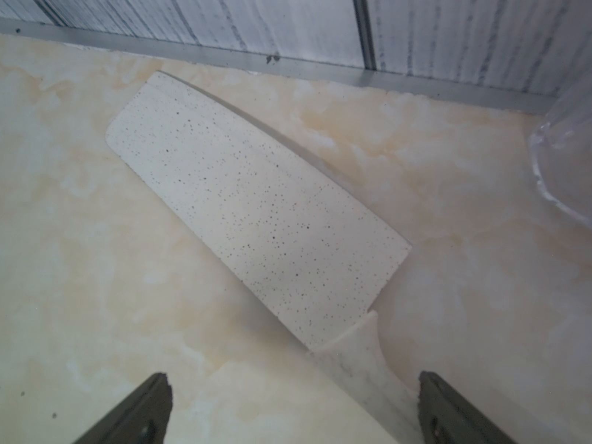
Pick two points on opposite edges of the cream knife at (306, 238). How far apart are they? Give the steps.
True span ≈ 7.1 cm
Edges: (252, 291), (351, 196)
Span in the image = √((351 - 252)² + (291 - 196)²) = 137 px
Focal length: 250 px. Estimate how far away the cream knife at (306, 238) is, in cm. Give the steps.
Depth = focal length × true span / span in the image = 250 × 7.1 / 137 = 13.0 cm
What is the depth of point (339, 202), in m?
0.14
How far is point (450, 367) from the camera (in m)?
0.12
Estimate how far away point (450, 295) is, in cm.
12.0
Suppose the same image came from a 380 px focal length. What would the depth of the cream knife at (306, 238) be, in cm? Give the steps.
Depth = focal length × true span / span in the image = 380 × 7.1 / 137 = 19.7 cm
